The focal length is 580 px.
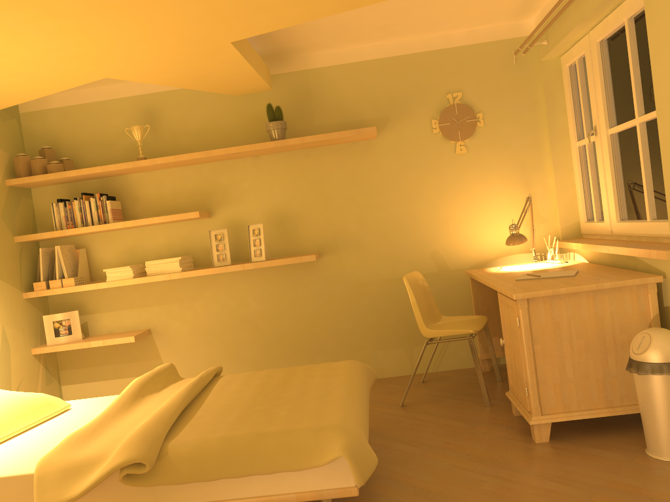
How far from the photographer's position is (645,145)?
3.03 m

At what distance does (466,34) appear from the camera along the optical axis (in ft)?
13.5

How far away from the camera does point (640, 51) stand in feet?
9.70

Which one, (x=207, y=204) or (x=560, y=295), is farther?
(x=207, y=204)

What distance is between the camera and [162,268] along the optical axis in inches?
160

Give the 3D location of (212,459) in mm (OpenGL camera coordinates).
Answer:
(-435, -741, -2058)

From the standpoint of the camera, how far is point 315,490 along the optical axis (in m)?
2.08

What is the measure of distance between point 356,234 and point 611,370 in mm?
2004

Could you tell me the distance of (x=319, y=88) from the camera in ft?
13.7

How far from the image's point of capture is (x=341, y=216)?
4.22 meters

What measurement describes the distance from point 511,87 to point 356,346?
2161 millimetres

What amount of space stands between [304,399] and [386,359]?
185cm

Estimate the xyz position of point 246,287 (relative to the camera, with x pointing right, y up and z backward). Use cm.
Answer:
(-65, -27, -429)

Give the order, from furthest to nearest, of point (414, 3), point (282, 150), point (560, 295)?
point (282, 150) → point (414, 3) → point (560, 295)

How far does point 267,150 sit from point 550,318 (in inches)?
87.9

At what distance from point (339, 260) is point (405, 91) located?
1.30 meters

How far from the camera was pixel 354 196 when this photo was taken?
166 inches

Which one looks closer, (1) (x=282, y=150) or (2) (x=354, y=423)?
(2) (x=354, y=423)

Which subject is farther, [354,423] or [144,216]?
[144,216]

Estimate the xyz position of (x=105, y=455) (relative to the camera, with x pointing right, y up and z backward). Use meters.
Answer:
(-0.84, -0.75, -2.13)

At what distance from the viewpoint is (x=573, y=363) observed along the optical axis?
2.73 meters

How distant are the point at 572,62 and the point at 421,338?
2143mm

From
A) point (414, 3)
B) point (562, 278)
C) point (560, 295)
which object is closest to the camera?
point (560, 295)
